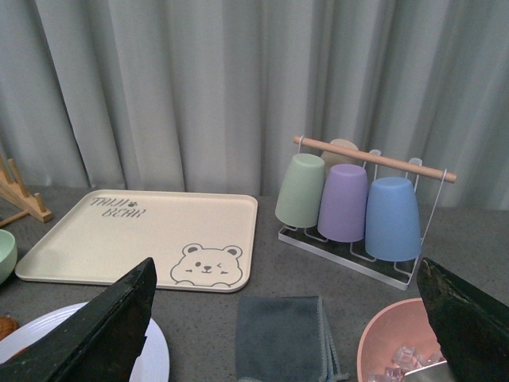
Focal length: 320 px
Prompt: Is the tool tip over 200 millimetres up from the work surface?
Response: yes

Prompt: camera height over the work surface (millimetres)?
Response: 366 millimetres

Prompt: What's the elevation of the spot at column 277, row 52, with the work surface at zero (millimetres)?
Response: 305 millimetres

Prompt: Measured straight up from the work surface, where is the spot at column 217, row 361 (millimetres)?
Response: 0 millimetres

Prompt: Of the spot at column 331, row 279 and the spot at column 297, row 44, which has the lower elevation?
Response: the spot at column 331, row 279

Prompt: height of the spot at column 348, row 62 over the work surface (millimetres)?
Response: 290 millimetres

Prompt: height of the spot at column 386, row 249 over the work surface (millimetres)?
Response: 78 millimetres

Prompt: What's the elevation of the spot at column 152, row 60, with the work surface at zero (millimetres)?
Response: 292 millimetres

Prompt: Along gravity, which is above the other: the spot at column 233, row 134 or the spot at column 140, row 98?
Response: the spot at column 140, row 98

